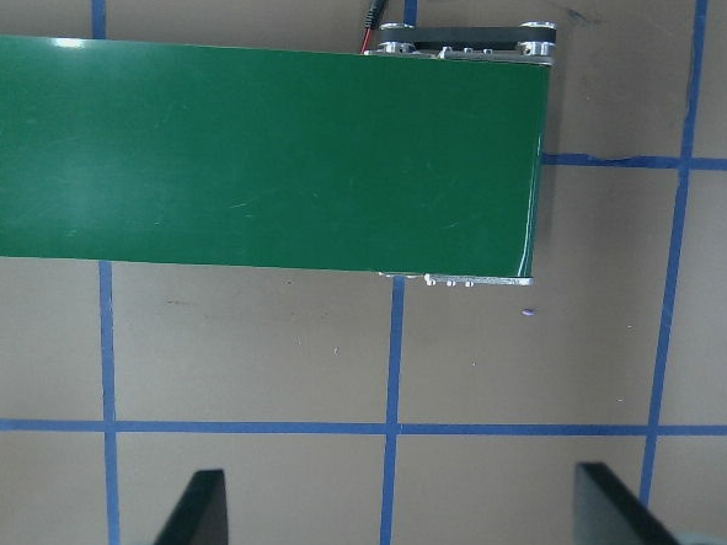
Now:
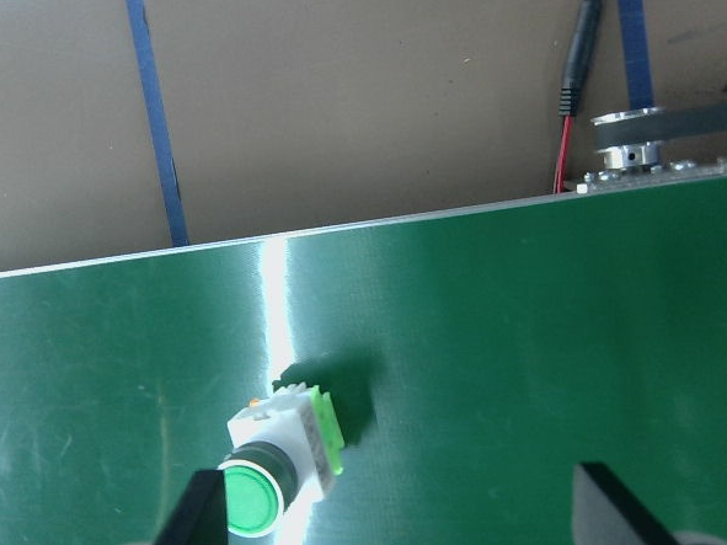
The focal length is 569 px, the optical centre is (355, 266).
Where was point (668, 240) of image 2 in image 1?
[403, 88]
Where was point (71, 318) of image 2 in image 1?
[25, 76]
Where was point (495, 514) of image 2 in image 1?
[295, 232]
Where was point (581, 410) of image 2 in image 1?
[349, 175]
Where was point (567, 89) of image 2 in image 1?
[371, 12]
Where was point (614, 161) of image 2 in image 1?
[388, 49]
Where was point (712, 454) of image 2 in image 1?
[409, 205]
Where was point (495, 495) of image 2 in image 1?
[296, 221]
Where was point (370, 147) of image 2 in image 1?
[249, 20]
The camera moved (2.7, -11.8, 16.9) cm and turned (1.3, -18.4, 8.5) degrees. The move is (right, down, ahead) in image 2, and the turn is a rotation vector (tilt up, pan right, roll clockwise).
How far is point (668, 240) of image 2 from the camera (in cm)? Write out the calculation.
Match in image 1: (403, 88)
Lens distortion: small
Without the rotation = (403, 88) rotated by (-1.3, 18.4, -8.5) degrees = (568, 70)
Parallax in y = 70 - 240 = -170 px
Pixels from centre = 70 - 266 = -196 px
Depth = (focal length * move down - pixels from centre * move ahead) / parallax = (569 * (-11.8) - (-196) * 16.9) / (-170) = (-6714.2 - (-3312.4)) / (-170) = -3401.8 / (-170) = 20.0 cm
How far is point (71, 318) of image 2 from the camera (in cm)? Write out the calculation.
Match in image 1: (25, 76)
Lens distortion: small
Without the rotation = (25, 76) rotated by (-1.3, 18.4, -8.5) degrees = (218, 144)
Parallax in y = 144 - 318 = -174 px
Pixels from centre = 144 - 266 = -122 px
Depth = (focal length * move down - pixels from centre * move ahead) / parallax = (569 * (-11.8) - (-122) * 16.9) / (-174) = (-6714.2 - (-2061.8)) / (-174) = -4652.4 / (-174) = 26.7 cm
